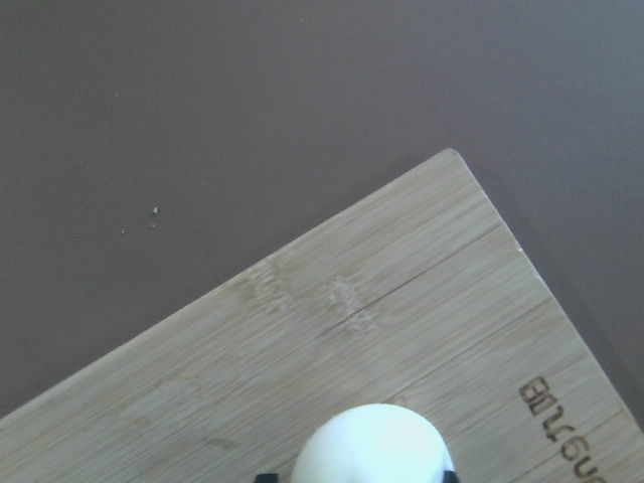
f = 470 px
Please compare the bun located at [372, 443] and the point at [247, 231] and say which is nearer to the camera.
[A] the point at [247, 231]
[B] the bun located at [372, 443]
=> B
